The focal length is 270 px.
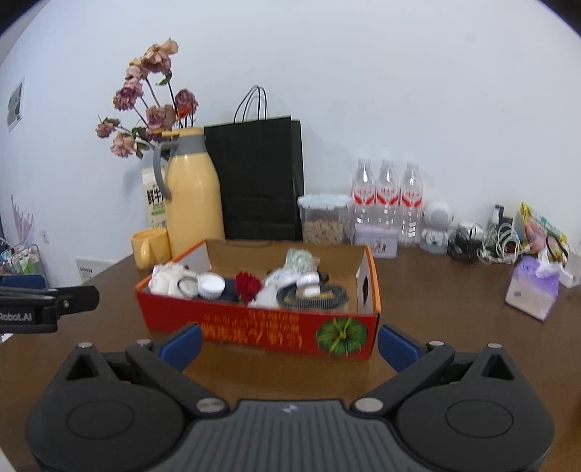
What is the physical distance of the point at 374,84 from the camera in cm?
58.0

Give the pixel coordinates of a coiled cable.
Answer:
(312, 296)

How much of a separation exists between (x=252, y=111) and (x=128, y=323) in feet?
2.075

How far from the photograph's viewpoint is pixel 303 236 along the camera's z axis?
696 millimetres

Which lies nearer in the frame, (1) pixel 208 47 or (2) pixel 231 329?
(2) pixel 231 329

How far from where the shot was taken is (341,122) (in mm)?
645

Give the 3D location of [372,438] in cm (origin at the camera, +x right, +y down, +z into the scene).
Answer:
(1.6, 3.5, 4.4)

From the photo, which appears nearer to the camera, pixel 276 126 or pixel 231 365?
pixel 231 365

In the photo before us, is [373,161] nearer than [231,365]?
No

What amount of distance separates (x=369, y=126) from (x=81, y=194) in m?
1.241

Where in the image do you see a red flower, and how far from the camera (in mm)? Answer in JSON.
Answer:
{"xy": [248, 285], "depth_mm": 403}

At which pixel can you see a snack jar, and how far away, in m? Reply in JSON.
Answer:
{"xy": [323, 220], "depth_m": 0.624}

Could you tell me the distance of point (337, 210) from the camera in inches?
23.79

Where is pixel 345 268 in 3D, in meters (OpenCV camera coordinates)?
(0.103, 0.012, 0.506)

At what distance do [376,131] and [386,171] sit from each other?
11.3 centimetres

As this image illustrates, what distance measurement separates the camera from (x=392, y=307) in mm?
419

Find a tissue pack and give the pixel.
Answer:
[532, 291]

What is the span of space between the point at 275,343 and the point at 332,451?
0.289 metres

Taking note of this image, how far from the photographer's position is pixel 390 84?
569 mm

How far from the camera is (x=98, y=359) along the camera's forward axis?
6.5cm

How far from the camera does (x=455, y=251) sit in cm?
62.7
